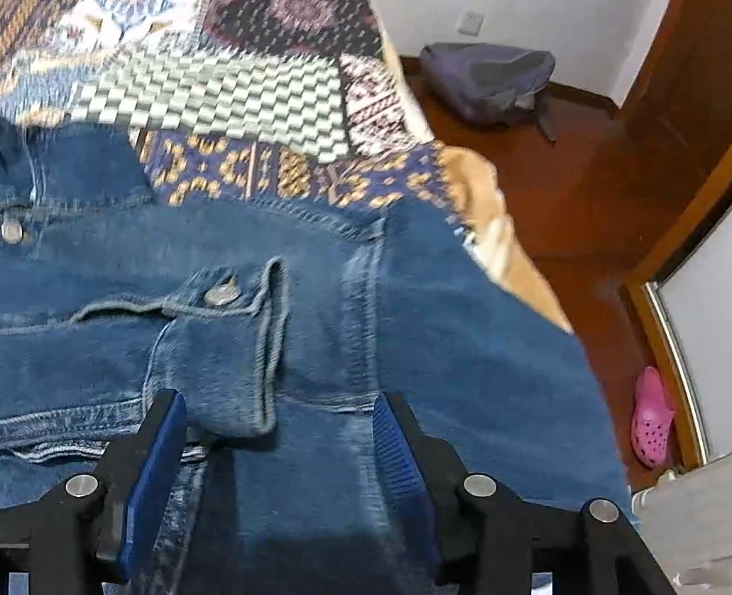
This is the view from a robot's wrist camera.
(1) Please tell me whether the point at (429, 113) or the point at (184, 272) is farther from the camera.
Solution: the point at (429, 113)
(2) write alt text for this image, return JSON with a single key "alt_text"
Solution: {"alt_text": "Gripper jaws above a blue denim garment laid on a patterned bedspread, with a bag and a pink shoe on the floor nearby"}
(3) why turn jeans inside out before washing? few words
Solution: To reduce fading.
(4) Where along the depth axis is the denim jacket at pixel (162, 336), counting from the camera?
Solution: 16.7 cm
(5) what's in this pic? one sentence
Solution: A two-jaw gripper is held over a denim garment spread on a patchwork-patterned cover, with a dark bag and a pink clog on the reddish-brown floor beside it.
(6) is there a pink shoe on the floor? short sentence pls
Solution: Yes, there's a pink shoe with holes in it on the floor.
